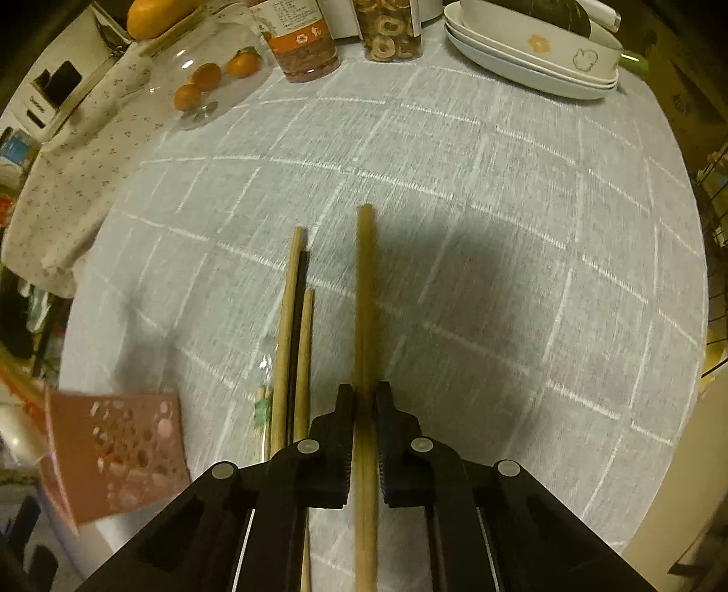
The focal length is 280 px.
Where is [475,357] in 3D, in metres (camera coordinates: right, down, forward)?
(0.051, 0.017, 0.123)

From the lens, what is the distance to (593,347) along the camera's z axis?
4.33 inches

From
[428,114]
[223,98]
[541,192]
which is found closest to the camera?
[541,192]

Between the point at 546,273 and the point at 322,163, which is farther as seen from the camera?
the point at 322,163

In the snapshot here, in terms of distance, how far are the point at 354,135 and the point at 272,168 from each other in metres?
0.061

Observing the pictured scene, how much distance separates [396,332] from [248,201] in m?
0.131

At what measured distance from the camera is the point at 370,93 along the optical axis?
0.165m

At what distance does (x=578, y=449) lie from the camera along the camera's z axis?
10.2cm

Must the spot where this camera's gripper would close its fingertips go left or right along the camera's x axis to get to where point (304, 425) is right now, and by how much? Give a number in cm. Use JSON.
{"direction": "left", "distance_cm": 3.1}

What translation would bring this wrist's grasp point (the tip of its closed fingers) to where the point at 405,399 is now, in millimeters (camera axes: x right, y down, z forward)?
(17, 0, -3)

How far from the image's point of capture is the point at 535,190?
0.129m

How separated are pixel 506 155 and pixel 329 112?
13.1 centimetres

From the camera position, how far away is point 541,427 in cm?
11.0

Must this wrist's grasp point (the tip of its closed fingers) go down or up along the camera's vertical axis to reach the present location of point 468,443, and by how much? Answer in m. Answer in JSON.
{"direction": "down", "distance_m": 0.021}

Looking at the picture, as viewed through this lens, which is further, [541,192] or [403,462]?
[541,192]

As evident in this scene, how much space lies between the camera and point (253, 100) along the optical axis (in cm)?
19.5

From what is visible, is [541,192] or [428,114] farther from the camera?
[428,114]

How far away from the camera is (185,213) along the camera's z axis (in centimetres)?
17.9

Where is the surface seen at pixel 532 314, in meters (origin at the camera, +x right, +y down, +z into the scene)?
(0.082, -0.003, 0.120)

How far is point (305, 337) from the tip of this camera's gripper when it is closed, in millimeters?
43

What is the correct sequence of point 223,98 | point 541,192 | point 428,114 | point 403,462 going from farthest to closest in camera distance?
point 223,98
point 428,114
point 541,192
point 403,462

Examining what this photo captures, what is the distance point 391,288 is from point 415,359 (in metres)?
0.036

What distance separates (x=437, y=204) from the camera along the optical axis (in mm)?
139

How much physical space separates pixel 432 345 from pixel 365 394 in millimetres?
39

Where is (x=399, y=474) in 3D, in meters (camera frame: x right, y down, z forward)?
(0.010, 0.044, 0.071)

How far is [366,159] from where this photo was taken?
153 mm

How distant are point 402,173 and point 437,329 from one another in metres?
0.092
